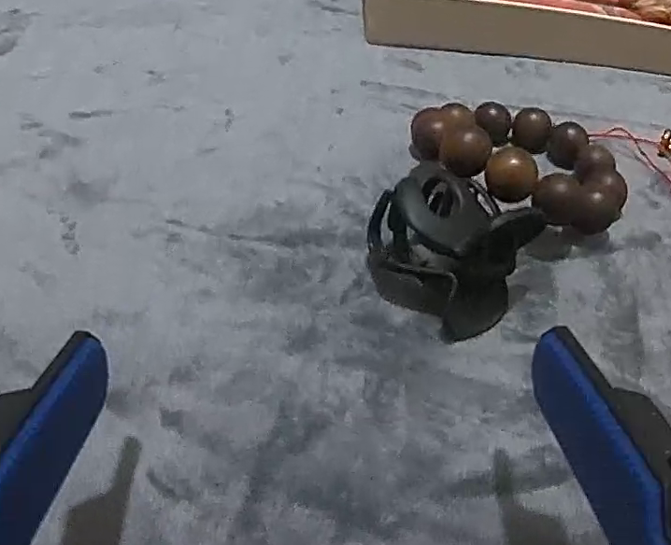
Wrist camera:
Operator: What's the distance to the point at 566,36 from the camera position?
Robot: It's about 302 mm away.
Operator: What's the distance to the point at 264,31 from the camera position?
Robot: It's about 323 mm away.
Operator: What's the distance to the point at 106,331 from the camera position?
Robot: It's about 169 mm away.
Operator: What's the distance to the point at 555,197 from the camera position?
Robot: It's about 188 mm away.
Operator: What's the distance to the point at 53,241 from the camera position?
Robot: It's about 194 mm away.
